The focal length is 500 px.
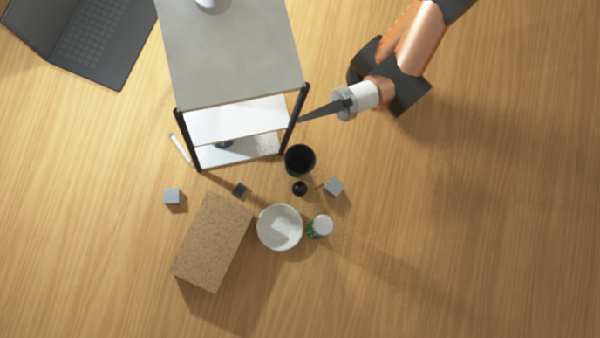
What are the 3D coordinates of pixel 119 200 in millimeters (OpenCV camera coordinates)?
(-474, 82, 1271)

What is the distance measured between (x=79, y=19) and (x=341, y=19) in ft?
2.407

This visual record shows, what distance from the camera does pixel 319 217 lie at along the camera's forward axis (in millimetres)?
1193

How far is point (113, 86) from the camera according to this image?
4.323ft

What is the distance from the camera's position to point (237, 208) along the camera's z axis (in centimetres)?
121.4

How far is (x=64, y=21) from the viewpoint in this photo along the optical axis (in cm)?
132.1

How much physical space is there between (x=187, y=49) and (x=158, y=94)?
20.86 inches

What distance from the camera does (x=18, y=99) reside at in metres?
1.290

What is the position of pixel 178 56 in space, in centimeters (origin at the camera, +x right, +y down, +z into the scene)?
(-20.8, -19.3, 84.3)

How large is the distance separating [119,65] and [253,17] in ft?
2.010

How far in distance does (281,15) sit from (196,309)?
29.90 inches

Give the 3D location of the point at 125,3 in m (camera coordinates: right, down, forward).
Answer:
(-0.488, -0.463, 1.367)

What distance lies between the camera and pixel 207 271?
3.857 ft

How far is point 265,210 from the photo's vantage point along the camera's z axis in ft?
4.200

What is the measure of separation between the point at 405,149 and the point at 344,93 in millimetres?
374

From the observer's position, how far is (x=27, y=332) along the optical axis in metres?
1.179

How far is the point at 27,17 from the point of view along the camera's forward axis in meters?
1.189
